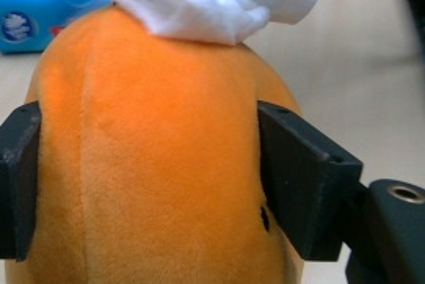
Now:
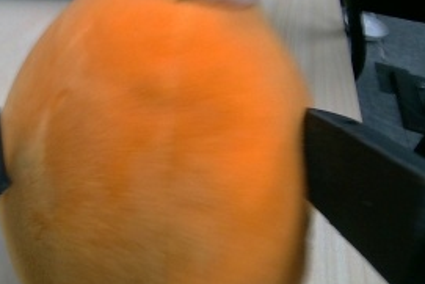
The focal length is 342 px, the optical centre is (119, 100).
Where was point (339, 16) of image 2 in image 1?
[411, 38]
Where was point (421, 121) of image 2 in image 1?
out of view
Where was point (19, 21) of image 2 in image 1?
hidden
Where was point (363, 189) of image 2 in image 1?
on the gripper
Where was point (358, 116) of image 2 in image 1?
out of view
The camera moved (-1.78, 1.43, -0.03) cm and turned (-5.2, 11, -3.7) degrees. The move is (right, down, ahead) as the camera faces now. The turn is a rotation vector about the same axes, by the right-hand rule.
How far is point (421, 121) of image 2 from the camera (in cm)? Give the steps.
Same point in image 1: out of view, so can't triangulate
Depth ≈ 110.4 cm
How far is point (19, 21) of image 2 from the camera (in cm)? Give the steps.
Same point in image 1: hidden, so can't triangulate
Depth ≈ 27.4 cm
